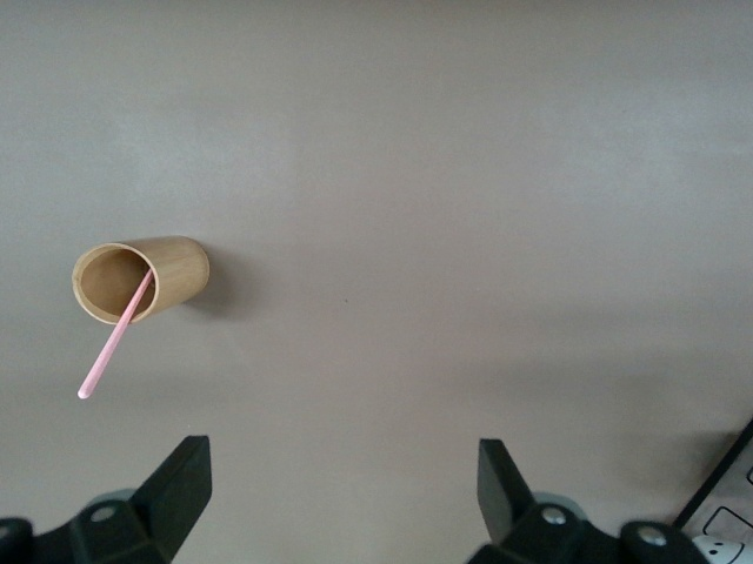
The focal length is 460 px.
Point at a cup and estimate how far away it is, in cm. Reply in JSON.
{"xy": [108, 273], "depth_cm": 46.9}
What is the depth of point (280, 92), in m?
0.511
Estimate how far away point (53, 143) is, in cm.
52.6
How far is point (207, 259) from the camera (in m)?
0.546
